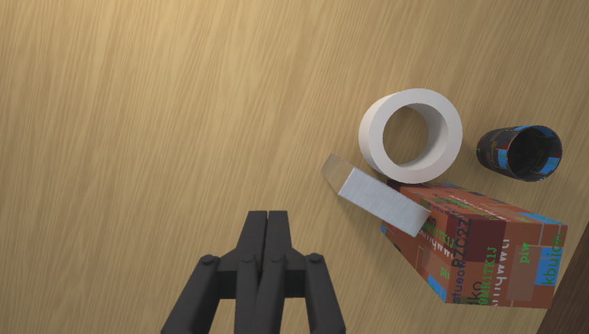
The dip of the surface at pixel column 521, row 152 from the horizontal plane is 82 degrees.
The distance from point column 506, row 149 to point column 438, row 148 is 7cm.
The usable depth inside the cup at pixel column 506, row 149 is 6cm.
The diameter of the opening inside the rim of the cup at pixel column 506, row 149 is 6cm.
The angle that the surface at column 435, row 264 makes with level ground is 90 degrees.
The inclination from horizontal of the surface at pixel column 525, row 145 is 83 degrees.
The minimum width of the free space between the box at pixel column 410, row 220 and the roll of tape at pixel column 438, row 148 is 1cm.
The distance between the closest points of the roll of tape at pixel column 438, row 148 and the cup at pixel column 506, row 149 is 5cm.
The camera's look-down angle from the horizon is 82 degrees.
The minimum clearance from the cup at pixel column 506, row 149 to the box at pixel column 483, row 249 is 4cm.
